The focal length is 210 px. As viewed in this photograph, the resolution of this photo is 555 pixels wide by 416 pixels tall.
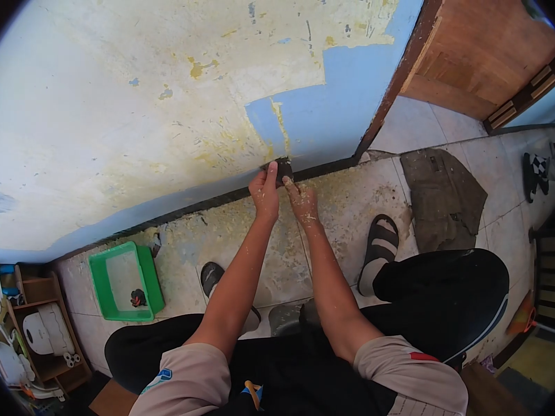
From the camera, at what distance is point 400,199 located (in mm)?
666

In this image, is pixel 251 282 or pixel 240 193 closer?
pixel 251 282

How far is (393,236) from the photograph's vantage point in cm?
61.3

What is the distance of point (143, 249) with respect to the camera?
699 mm

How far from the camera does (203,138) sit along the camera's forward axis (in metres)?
0.31

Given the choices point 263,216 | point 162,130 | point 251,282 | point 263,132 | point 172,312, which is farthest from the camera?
point 172,312

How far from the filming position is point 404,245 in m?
0.64

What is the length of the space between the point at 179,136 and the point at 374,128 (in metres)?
0.41

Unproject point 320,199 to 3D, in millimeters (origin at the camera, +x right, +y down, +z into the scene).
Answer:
(144, -28, 699)

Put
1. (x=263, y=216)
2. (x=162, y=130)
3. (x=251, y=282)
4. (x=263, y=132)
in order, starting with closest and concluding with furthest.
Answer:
(x=162, y=130)
(x=263, y=132)
(x=251, y=282)
(x=263, y=216)

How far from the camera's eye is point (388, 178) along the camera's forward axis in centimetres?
68.0

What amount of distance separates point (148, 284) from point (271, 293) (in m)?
0.45

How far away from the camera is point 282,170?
0.50m

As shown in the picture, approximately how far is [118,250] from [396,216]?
1.04 m

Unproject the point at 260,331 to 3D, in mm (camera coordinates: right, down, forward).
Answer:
(-64, 443, 671)

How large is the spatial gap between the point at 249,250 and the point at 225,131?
24.3 cm

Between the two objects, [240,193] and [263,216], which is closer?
[263,216]

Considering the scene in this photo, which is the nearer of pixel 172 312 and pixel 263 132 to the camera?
pixel 263 132

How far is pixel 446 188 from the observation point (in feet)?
2.04

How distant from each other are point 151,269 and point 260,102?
74.8 cm

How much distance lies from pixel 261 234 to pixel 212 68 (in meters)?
0.35

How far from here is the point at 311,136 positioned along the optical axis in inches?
16.11

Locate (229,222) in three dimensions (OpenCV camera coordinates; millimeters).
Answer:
(-167, 50, 732)
